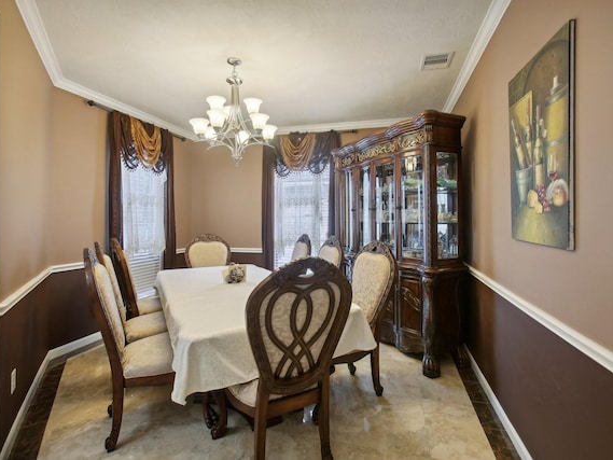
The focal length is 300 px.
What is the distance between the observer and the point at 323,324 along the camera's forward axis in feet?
4.67

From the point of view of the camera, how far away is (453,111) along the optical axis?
321 centimetres

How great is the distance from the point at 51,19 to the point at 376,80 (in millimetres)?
2439

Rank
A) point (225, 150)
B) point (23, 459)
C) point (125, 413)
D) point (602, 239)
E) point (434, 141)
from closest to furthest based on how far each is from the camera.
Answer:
point (602, 239)
point (23, 459)
point (125, 413)
point (434, 141)
point (225, 150)

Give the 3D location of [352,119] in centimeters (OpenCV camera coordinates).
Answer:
(60, -142, 385)

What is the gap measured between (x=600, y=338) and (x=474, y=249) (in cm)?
155

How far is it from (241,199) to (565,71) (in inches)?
153

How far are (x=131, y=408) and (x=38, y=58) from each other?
2660mm

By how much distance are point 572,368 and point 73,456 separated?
246cm

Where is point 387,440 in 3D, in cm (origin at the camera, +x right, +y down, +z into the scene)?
(47, 122, 175)

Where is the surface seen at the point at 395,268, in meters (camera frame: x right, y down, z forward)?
(0.61, 0.26, 2.05)

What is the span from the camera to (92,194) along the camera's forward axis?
10.6 feet

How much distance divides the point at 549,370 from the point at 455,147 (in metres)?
1.85

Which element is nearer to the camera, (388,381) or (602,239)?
(602,239)

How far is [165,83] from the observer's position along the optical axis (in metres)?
2.94

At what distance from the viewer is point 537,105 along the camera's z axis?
1361mm

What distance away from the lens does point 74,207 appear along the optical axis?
308 centimetres

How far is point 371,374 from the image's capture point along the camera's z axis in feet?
8.02

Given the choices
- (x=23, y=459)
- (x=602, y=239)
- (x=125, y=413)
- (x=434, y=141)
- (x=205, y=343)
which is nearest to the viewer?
(x=602, y=239)

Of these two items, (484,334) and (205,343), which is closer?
(205,343)

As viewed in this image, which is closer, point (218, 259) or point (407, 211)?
point (407, 211)

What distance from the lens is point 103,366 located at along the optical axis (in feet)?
8.94

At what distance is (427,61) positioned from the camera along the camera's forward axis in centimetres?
246
